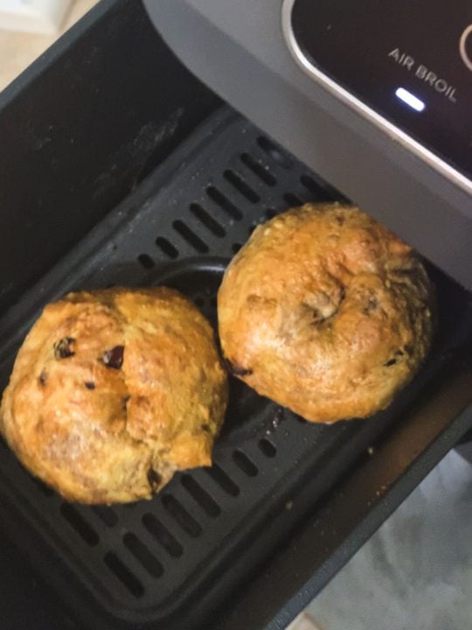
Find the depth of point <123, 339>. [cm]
~56.7 centimetres
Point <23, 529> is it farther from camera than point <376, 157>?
yes
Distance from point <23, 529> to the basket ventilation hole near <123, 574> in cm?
~5.2 centimetres
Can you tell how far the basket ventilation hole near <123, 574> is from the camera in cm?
~59.5 centimetres
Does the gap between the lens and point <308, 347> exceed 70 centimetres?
no
